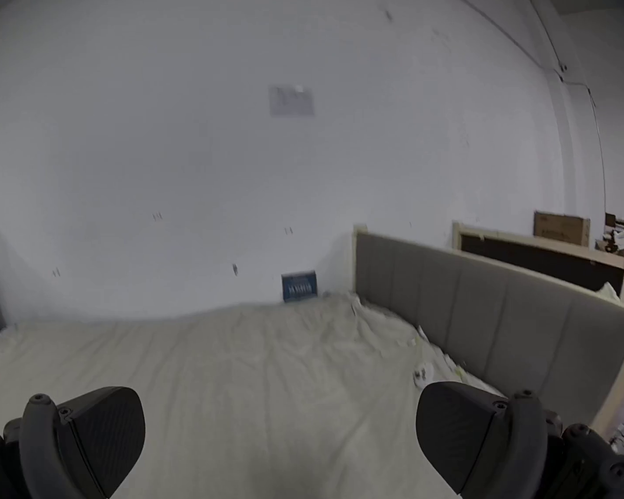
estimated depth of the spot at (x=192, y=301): 42.4 in.
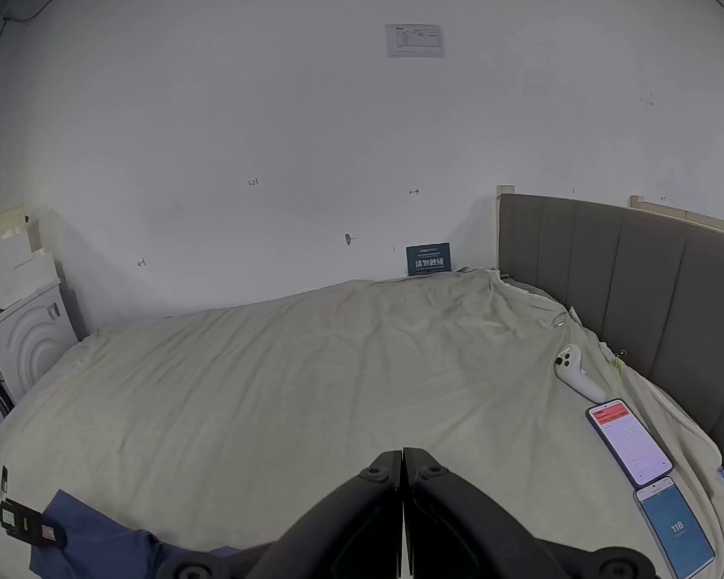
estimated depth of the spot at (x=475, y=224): 45.2 in.
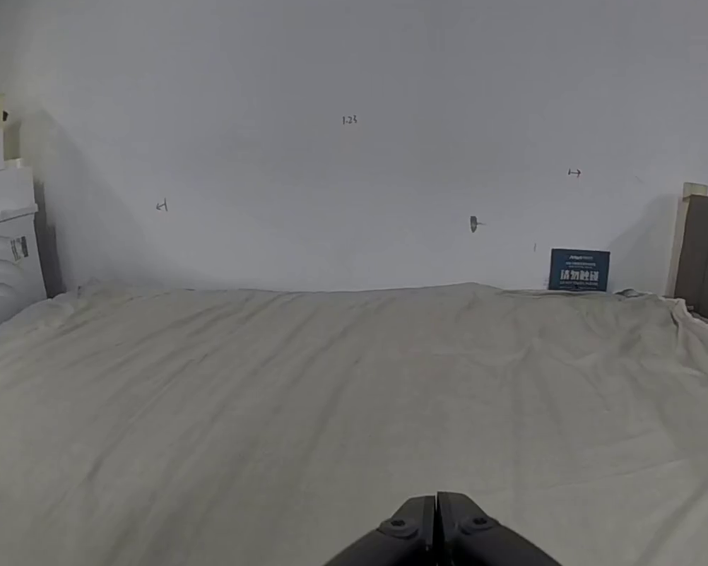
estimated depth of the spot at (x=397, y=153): 41.2 in.
